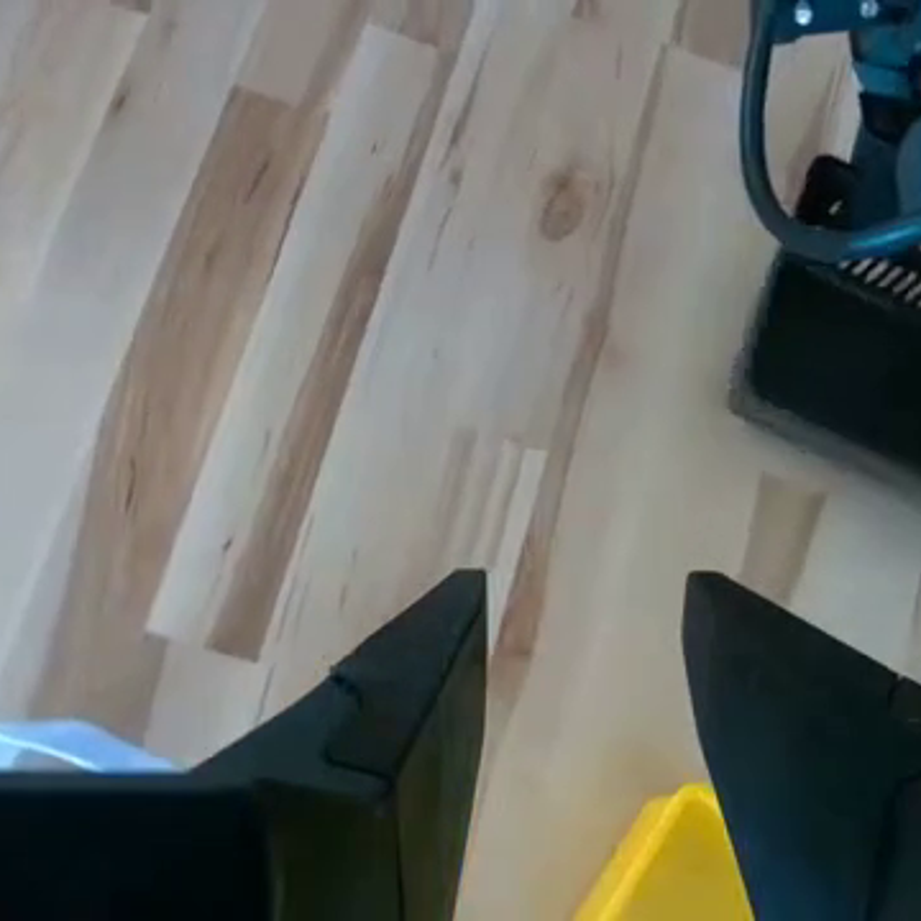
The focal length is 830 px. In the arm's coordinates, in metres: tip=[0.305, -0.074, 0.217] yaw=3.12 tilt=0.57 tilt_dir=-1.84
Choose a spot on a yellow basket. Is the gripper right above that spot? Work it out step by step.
Yellow basket: at (669, 878)
Spot straight below the gripper: (465, 628)
Error right in the picture ≈ 0.079 m
Error up in the picture ≈ -0.095 m
Picture right, in the arm's axes = (cos(yaw), sin(yaw)) = (cos(3.12), sin(3.12)) = (-1.000, 0.022)
Picture up, in the arm's axes = (-sin(yaw), cos(yaw)) = (-0.022, -1.000)
Move = error right * picture right + error up * picture up = 0.079 * (-1.000, 0.022) + (-0.095) * (-0.022, -1.000) = (-0.077, 0.097) m
Goal = tip + move = (0.305, -0.074) + (-0.077, 0.097) = (0.228, 0.023) m
Length of the move = sqrt((-0.077)^2 + 0.097^2) = 0.124 m
Lined up (within 0.02 m)? 0.124 >= 0.02, so no
